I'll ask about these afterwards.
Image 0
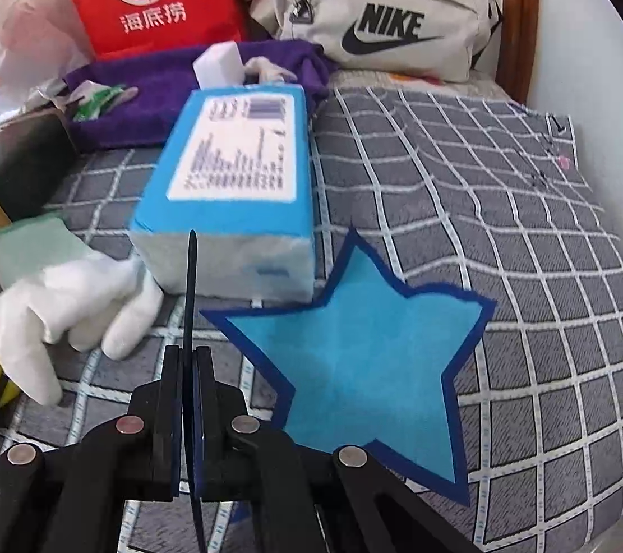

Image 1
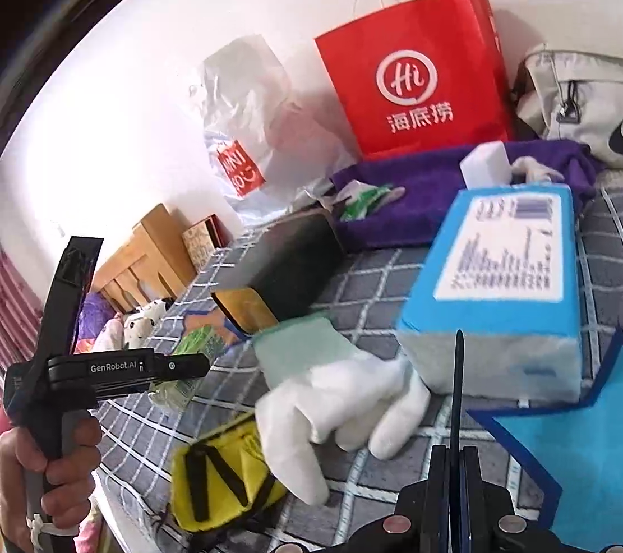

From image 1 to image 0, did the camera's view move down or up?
Down.

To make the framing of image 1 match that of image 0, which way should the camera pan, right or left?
Right.

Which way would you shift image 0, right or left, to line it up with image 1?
Right.

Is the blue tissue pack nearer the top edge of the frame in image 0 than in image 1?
Yes.

